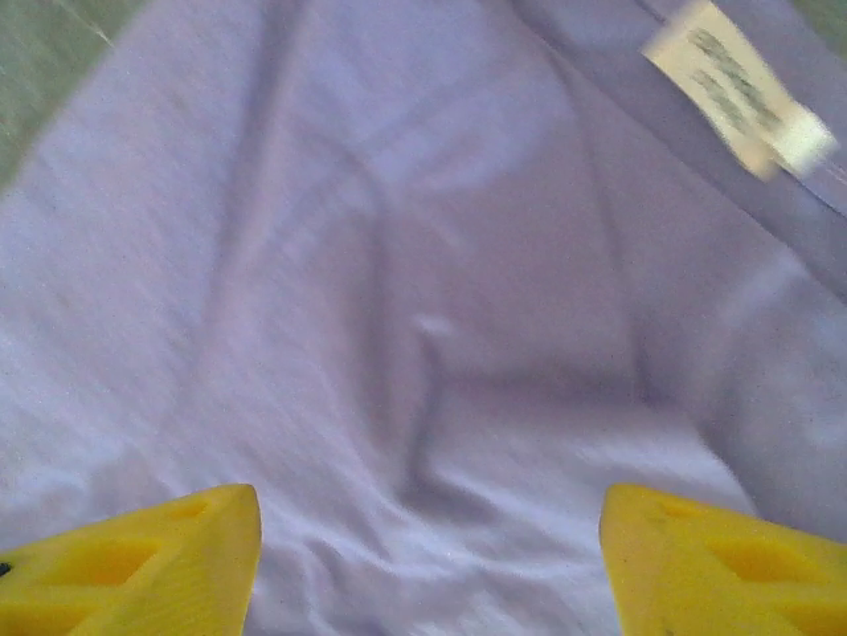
Q1. Nudging the pale neck label near 702,49 so it sits nearer the image's vertical centre line means moving it which way, right or left?
A1. Left.

Q2. If the camera rolled a full turn around its lens axis, which side of the image would the pale neck label near 702,49 be on, left or right?
A2. Right.

